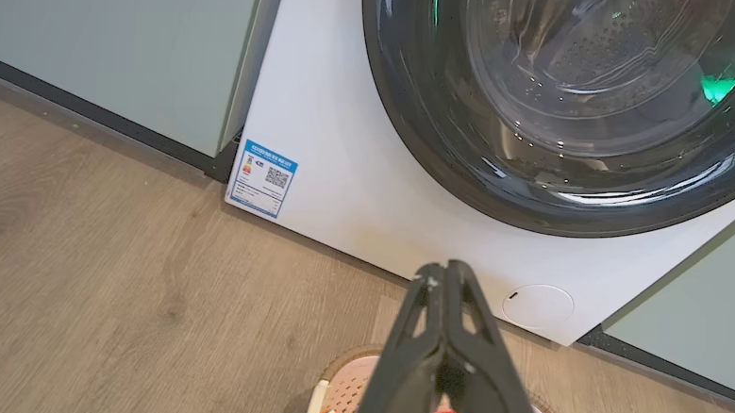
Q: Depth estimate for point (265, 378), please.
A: The depth is 56.1 centimeters.
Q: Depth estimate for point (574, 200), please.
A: The depth is 51.5 centimeters.
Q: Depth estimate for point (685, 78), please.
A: The depth is 43.9 centimeters.
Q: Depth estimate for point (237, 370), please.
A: The depth is 55.8 centimeters.
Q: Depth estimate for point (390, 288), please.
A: The depth is 72.2 centimeters.
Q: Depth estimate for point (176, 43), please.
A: The depth is 55.3 centimeters.
